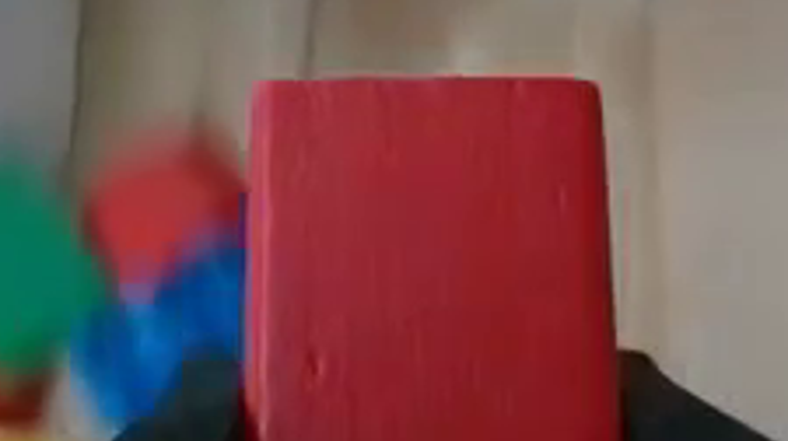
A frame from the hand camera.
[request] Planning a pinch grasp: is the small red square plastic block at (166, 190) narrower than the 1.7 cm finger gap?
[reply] No
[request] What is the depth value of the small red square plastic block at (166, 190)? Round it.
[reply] About 24 cm
